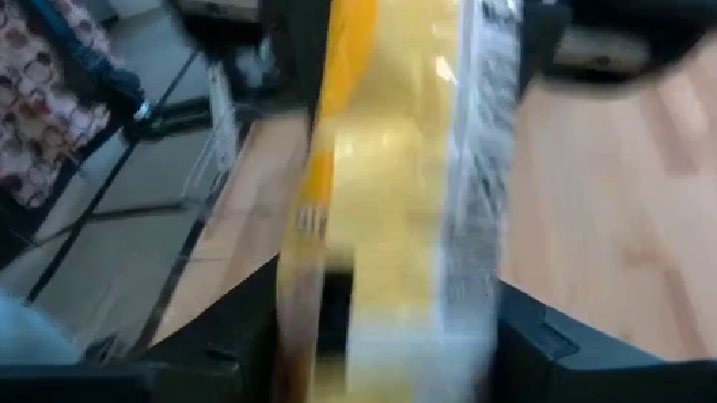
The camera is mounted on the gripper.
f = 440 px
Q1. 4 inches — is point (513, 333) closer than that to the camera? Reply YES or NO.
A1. YES

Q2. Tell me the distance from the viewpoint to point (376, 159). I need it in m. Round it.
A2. 0.07 meters

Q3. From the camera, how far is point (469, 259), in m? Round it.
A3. 0.07 meters

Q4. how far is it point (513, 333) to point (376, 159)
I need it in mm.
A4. 35 millimeters

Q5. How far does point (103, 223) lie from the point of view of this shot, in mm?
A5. 2301 millimeters

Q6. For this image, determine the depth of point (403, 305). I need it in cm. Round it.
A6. 7 centimeters

